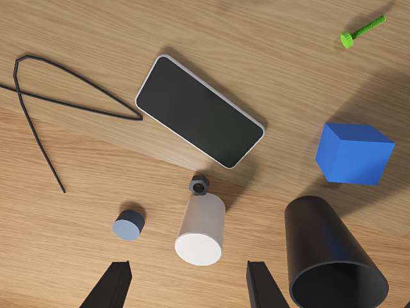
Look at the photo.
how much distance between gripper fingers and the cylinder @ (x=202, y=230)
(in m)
Approx. 0.153 metres

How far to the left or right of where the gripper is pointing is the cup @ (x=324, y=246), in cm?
12.9 centimetres right

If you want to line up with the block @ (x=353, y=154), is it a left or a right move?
Right

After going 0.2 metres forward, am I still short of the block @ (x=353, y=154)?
No

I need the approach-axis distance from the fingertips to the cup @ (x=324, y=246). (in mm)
Approx. 83 millimetres

